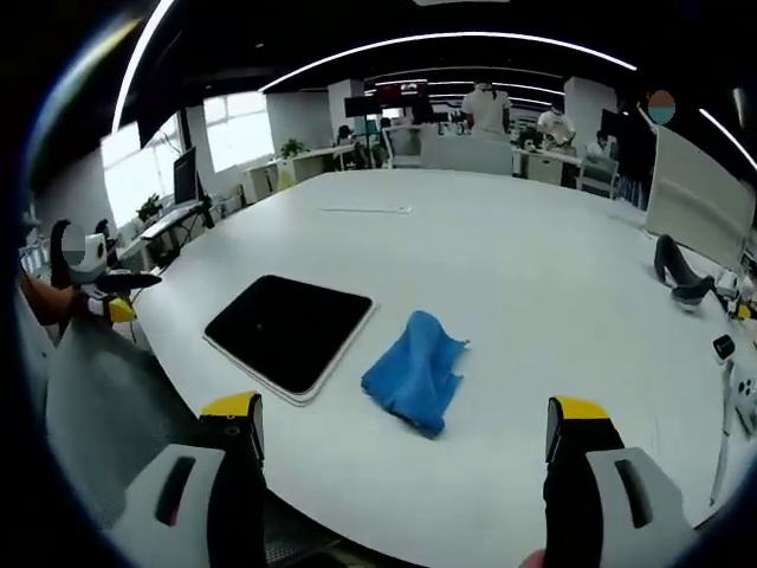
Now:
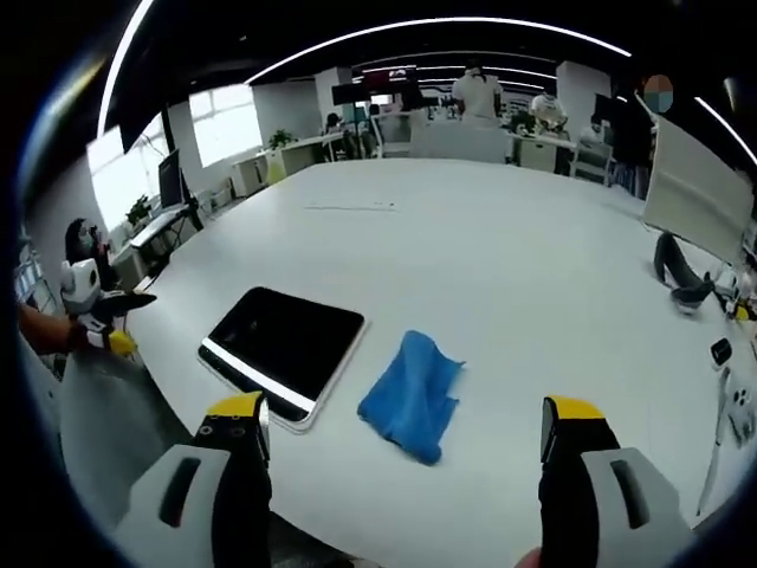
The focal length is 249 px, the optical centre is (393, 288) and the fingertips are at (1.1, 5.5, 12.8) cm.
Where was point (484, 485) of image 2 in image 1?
[489, 462]
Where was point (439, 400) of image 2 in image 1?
[443, 376]
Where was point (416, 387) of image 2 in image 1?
[421, 363]
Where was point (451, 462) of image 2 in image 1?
[455, 435]
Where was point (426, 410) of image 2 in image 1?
[430, 384]
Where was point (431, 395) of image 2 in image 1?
[435, 371]
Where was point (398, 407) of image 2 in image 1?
[401, 381]
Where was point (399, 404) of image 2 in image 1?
[403, 378]
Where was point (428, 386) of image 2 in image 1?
[432, 362]
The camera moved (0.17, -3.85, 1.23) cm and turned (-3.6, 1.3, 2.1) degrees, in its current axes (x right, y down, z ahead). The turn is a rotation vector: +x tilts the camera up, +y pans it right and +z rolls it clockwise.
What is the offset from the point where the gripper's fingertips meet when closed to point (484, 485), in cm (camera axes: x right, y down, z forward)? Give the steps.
In image 1: (489, 462)
Lens distortion: too large to triangulate
Depth: about 15.1 cm
Right of the camera: about 7.7 cm
Down from the camera: about 16.8 cm
From the fingertips = (right, down, depth) - fingertips = (7.7, 16.8, 15.1) - (1.1, 5.5, 12.8) = (6.6, 11.3, 2.3) cm
Between the fingers? no
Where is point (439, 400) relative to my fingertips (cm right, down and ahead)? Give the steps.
In image 1: (443, 376)
Lens distortion: too large to triangulate
Depth: about 21.5 cm
Right of the camera: about 4.3 cm
Down from the camera: about 10.6 cm
From the fingertips = (right, down, depth) - fingertips = (4.3, 10.6, 21.5) - (1.1, 5.5, 12.8) = (3.2, 5.1, 8.7) cm
Between the fingers? no
